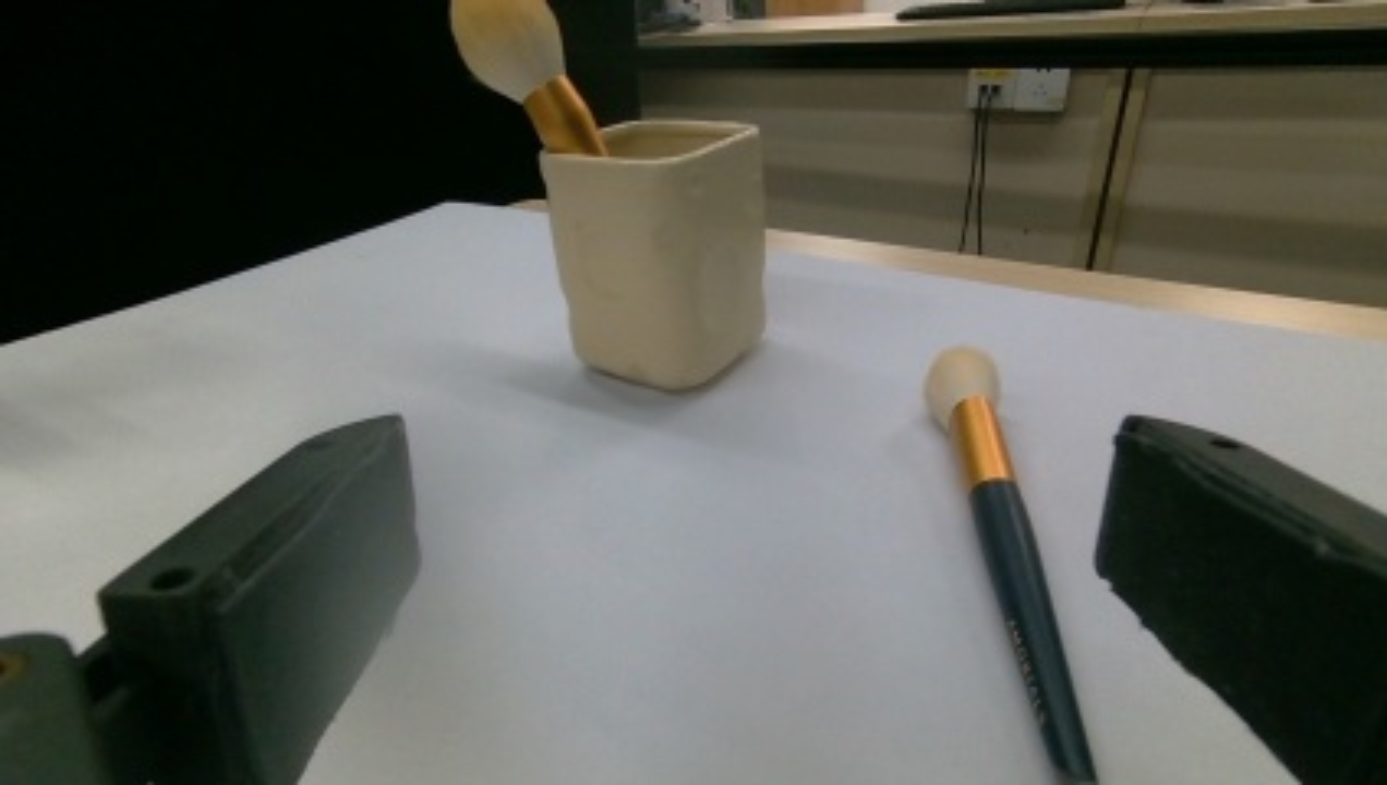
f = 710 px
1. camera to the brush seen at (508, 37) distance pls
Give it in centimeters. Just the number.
28.2
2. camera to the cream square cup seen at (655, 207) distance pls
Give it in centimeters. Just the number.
28.5
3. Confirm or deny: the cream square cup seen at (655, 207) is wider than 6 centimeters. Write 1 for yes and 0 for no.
1
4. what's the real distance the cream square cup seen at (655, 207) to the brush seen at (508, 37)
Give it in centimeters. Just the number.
9.0
